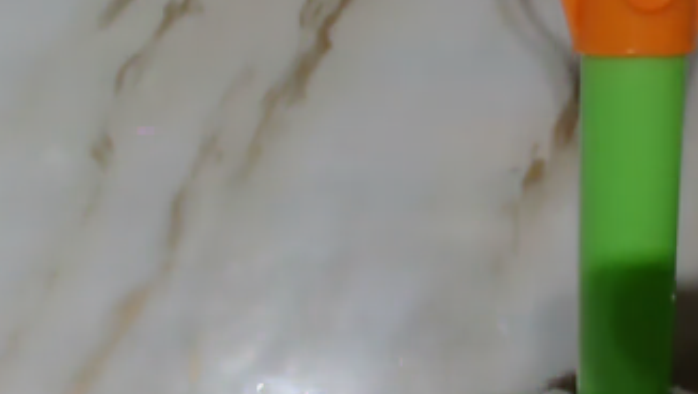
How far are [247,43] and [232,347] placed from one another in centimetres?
10.1

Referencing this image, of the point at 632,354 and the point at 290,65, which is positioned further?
the point at 290,65

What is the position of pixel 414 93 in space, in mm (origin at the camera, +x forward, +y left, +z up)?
(324, -22, 35)

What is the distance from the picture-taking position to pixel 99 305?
0.319 m

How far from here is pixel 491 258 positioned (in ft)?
1.023

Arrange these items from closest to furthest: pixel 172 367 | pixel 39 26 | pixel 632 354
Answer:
pixel 632 354 < pixel 172 367 < pixel 39 26

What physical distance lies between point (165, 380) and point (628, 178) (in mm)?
188

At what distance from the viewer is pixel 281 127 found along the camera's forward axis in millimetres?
326

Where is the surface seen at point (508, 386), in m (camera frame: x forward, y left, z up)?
(0.303, -0.050, -0.060)

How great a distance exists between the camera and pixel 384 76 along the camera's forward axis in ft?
1.071

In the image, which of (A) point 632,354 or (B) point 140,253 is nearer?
(A) point 632,354

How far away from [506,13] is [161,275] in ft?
0.470

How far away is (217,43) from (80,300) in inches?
3.74

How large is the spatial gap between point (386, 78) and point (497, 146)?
0.044 metres

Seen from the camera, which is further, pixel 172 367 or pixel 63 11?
pixel 63 11

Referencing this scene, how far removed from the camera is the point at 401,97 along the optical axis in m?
0.325

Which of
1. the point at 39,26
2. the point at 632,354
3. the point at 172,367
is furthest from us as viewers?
the point at 39,26

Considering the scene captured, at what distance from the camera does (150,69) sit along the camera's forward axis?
1.095 feet

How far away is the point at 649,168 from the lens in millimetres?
171

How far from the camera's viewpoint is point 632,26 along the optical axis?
16.8cm

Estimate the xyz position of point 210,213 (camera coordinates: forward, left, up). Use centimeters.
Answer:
(32.2, 4.5, -0.5)

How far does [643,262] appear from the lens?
17.3cm
